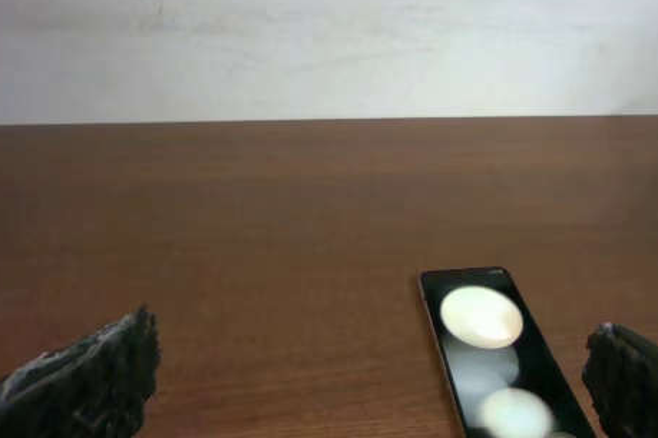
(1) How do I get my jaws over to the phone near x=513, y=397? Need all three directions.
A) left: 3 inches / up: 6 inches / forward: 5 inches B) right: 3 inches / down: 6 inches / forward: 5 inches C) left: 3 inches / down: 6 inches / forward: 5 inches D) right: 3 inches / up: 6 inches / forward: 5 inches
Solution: B) right: 3 inches / down: 6 inches / forward: 5 inches
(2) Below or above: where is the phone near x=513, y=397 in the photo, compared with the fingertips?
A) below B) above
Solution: A) below
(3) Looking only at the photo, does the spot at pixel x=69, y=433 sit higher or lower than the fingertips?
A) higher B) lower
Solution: B) lower
